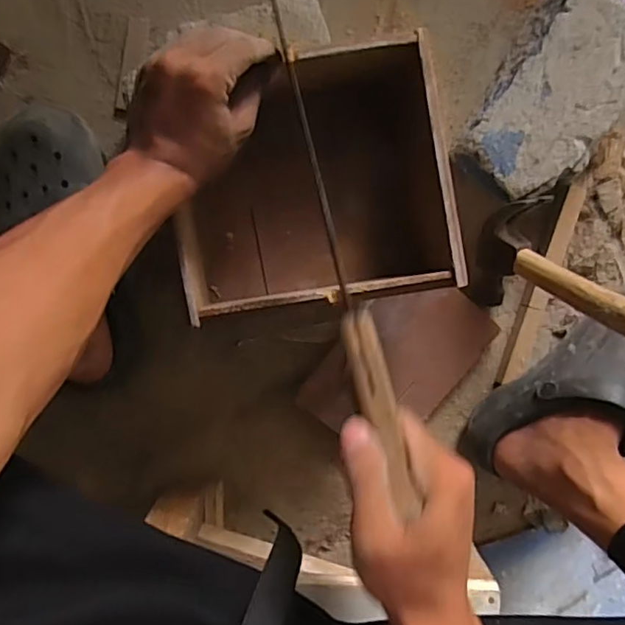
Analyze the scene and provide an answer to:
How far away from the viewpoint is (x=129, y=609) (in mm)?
310

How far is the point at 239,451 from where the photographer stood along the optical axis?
0.638 m

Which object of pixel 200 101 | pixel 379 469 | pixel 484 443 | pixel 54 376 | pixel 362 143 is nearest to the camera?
pixel 54 376

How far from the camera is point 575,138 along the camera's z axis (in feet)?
1.775

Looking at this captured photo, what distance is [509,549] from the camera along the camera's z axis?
65.9 centimetres

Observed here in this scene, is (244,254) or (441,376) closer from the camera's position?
(244,254)

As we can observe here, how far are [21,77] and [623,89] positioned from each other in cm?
59.5

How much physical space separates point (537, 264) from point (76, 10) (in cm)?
52.0

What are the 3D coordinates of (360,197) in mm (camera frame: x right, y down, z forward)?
(43, -104, 521)

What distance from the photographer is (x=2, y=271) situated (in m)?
0.258

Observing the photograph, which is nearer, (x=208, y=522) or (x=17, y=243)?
(x=17, y=243)

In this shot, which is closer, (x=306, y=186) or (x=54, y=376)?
(x=54, y=376)

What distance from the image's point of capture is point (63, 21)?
584 mm

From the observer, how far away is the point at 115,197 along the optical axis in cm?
33.5

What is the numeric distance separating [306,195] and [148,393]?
277mm

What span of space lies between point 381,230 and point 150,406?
31.3cm

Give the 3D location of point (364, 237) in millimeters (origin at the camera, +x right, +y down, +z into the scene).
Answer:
(48, -69, 529)

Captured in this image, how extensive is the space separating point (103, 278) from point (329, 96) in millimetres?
275

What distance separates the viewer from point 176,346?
619 mm

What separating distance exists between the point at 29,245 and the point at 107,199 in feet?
0.218

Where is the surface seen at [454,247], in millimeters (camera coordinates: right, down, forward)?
(111, -51, 445)

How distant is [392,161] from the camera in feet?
1.661

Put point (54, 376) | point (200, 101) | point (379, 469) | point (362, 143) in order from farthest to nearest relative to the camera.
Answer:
point (362, 143), point (200, 101), point (379, 469), point (54, 376)
